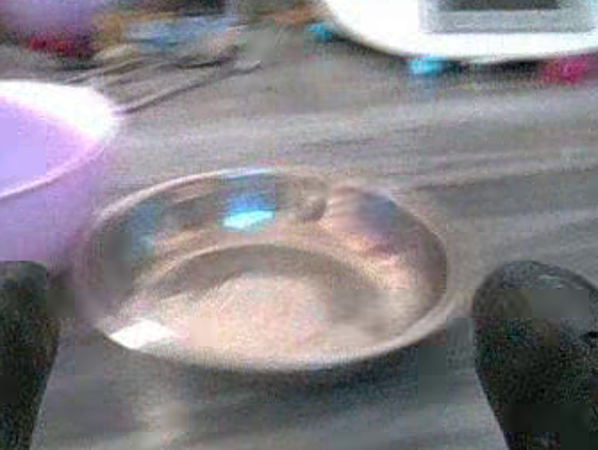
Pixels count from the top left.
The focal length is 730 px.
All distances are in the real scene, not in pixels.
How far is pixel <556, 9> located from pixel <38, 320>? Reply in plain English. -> The actual distance between pixel <556, 9> and pixel <38, 320> is close to 558 millimetres.
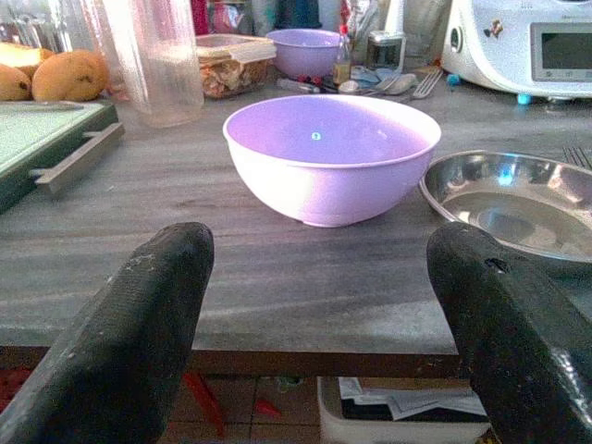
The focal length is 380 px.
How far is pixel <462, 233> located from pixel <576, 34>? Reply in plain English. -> The actual distance between pixel <462, 233> and pixel <576, 34> is close to 574 millimetres.
